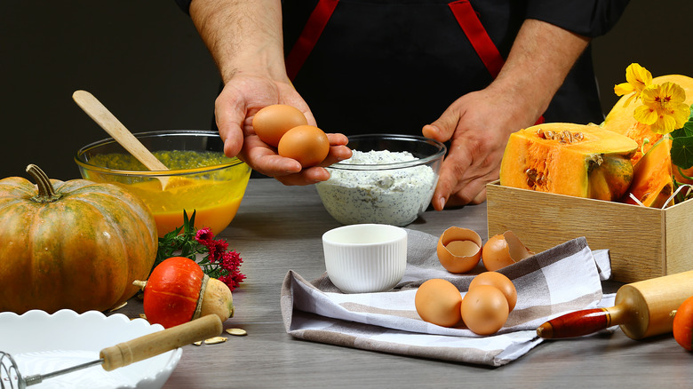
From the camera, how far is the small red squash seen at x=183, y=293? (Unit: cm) 99.3
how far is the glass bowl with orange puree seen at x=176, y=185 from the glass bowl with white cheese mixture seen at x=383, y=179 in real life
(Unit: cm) 24.9
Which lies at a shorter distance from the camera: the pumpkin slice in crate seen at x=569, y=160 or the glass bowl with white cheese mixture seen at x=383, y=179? pumpkin slice in crate
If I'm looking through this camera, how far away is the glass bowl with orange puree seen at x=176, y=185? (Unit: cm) 125.1
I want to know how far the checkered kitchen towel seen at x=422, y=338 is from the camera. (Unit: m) 0.985
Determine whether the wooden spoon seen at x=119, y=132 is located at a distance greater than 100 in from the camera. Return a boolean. false
